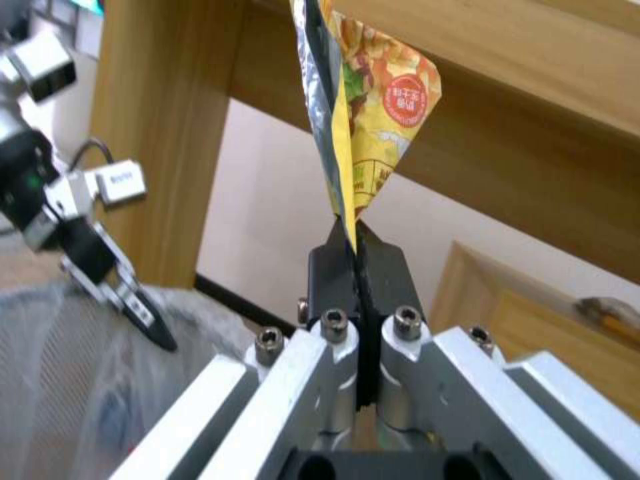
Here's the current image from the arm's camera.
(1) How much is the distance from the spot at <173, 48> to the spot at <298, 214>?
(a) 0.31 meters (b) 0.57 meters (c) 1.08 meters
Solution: b
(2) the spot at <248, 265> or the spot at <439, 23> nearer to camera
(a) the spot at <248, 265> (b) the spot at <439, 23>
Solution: b
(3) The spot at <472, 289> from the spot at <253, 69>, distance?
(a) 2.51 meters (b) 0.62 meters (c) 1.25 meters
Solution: b
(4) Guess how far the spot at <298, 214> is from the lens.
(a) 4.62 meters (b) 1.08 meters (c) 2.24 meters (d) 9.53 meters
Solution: b
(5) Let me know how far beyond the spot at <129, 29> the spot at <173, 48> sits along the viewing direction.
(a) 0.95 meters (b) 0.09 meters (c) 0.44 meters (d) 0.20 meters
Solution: b
